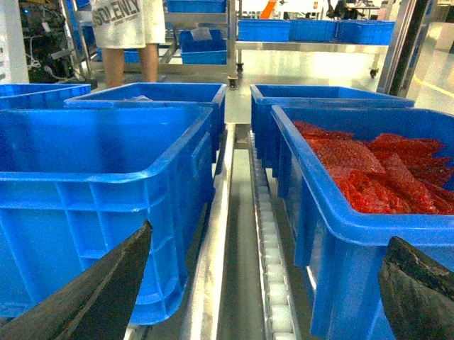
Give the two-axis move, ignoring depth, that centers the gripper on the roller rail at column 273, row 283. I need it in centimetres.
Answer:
right: 4.1; down: 23.3
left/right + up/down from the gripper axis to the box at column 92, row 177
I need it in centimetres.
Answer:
left: 11.6; down: 3.8
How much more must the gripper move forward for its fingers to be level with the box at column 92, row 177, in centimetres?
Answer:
10.5
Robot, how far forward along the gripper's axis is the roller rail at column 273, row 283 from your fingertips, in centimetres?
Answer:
16.7
